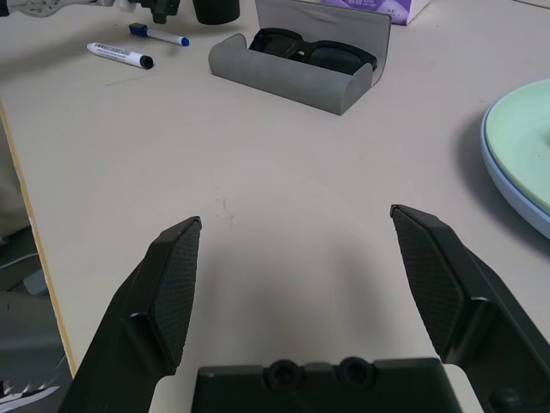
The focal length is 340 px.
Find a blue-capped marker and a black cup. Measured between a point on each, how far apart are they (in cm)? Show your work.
Blue-capped marker: at (138, 29), depth: about 41.1 cm
Black cup: at (212, 12), depth: about 41.8 cm
Offset in the image plane: about 9.3 cm
Depth offset = 41.8 - 41.1 = 0.7 cm
Distance = sqrt(offset in the image plane^2 + depth offset^2) = sqrt(9.3^2 + 0.7^2) = 9.3 cm
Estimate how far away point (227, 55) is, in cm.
32.0
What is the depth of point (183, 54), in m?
0.374
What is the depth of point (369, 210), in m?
0.210
